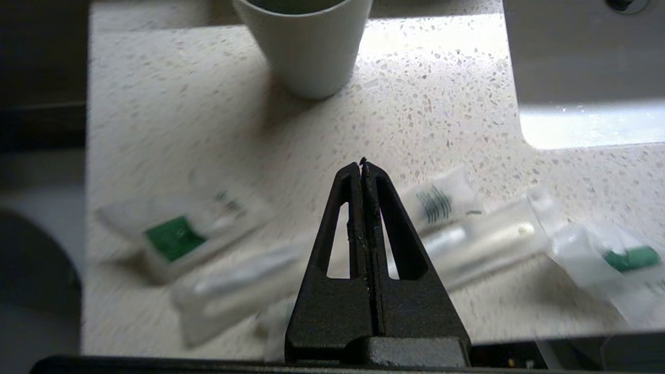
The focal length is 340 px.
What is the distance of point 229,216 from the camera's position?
0.217 m

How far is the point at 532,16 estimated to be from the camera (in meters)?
0.420

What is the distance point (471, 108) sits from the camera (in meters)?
0.246

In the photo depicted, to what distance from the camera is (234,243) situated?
0.751ft

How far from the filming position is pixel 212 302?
223 millimetres

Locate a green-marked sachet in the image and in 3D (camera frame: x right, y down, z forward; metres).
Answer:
(182, 236), at (-0.092, 0.028, 0.208)

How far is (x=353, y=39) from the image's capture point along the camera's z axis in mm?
187

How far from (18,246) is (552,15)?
0.787 meters

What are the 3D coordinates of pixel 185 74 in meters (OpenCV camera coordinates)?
(-0.109, -0.087, 0.251)

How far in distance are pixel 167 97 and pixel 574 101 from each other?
0.436 metres

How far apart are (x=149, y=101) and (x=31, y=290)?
42.7cm

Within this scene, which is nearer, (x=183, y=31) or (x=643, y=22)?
(x=183, y=31)

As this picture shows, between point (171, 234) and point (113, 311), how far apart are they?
82 millimetres

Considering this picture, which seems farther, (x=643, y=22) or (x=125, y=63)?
(x=643, y=22)

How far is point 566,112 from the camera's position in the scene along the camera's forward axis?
39.3cm

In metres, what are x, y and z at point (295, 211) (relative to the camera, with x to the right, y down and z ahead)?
(-0.026, 0.014, 0.235)

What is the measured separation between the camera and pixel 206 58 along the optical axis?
0.829 feet
